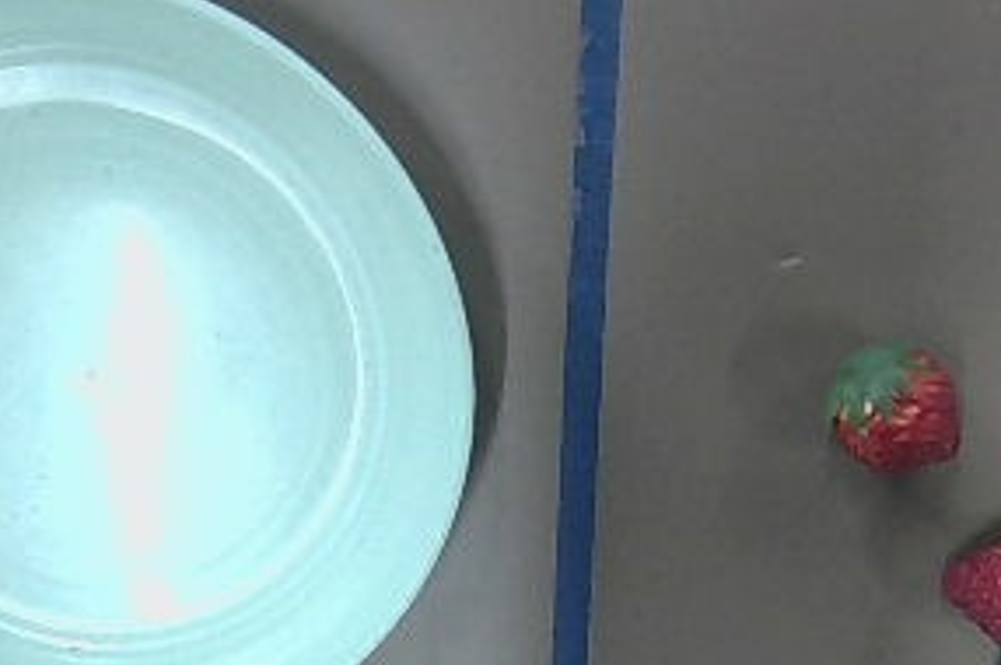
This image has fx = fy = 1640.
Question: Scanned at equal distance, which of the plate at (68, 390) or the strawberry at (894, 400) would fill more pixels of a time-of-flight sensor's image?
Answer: The plate

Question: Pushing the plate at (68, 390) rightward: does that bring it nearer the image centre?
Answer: Yes

